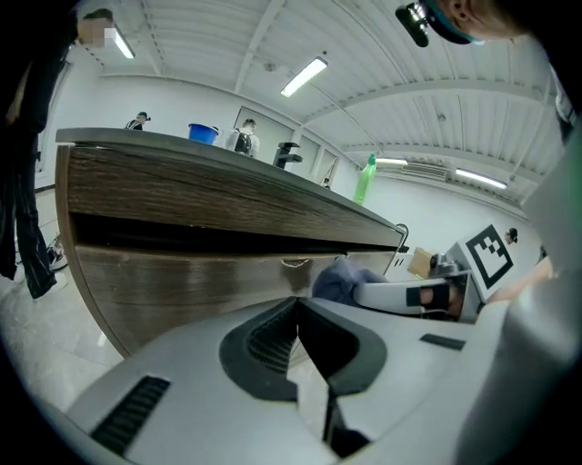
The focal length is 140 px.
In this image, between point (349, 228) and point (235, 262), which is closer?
point (235, 262)

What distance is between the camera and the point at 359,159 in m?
4.245

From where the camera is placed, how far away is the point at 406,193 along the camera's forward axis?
3575 mm

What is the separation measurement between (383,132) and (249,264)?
398.2cm

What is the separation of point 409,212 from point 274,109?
4.813 m

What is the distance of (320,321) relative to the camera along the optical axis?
76mm

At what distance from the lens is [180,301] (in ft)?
0.366

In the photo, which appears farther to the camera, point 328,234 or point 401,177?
point 401,177

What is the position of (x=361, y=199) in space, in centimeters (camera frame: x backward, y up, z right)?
(-47.2, 12.1, 25.4)

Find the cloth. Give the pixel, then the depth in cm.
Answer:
[341, 279], 15.0 cm

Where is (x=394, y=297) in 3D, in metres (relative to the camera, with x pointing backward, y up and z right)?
(-0.116, -0.068, 0.105)

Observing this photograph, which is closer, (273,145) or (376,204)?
(273,145)

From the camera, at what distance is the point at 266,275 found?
0.535ft

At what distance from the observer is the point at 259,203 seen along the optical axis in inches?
4.86

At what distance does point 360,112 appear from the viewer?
84.25 inches

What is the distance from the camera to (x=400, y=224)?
4.283 feet

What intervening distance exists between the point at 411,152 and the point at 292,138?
3.115 m
